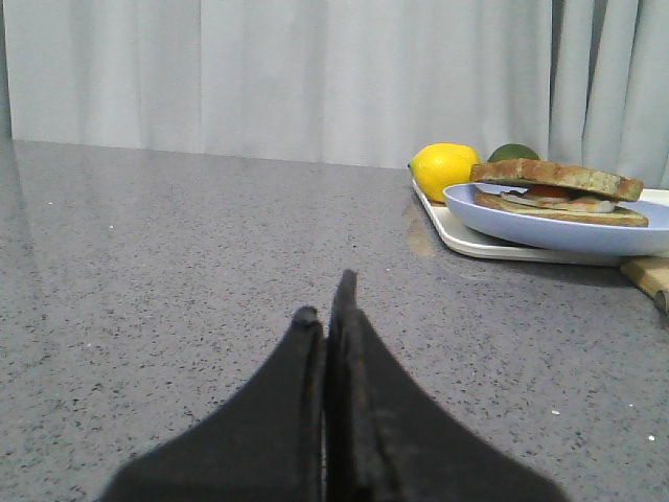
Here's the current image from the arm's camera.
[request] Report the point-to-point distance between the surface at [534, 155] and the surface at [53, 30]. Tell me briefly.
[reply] I get 0.685 m.
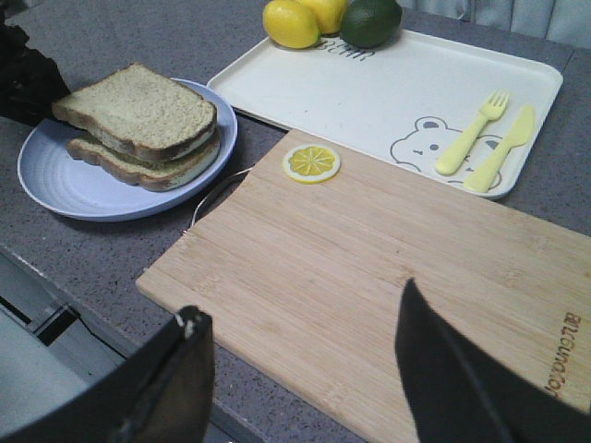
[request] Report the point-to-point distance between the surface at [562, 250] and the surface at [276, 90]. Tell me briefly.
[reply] I get 0.367 m.
